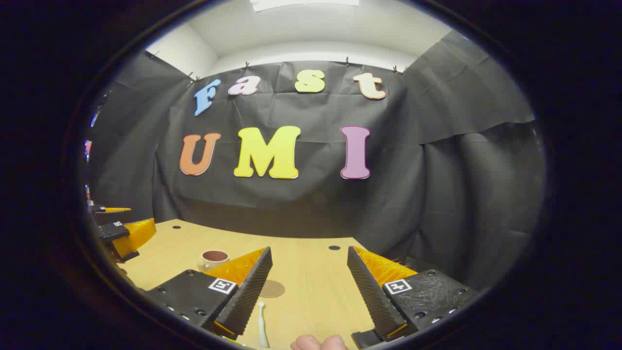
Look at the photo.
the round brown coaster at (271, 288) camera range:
314 millimeters
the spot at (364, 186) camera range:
737 millimeters
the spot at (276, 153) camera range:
792 millimeters
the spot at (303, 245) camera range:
662 millimeters
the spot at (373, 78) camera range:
819 millimeters
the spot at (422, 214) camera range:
679 millimeters
